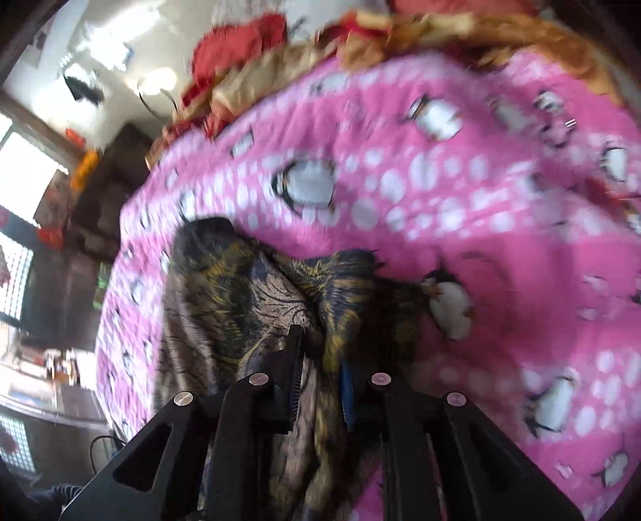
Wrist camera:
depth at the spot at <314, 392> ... 11.2 centimeters.
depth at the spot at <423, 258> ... 14.8 centimeters.
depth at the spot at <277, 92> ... 26.2 centimeters.
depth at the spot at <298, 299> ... 14.0 centimeters.
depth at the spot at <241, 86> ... 25.3 centimeters.
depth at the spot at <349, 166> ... 16.7 centimeters.
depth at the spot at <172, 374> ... 17.7 centimeters.
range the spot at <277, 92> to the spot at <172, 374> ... 34.7 centimeters.
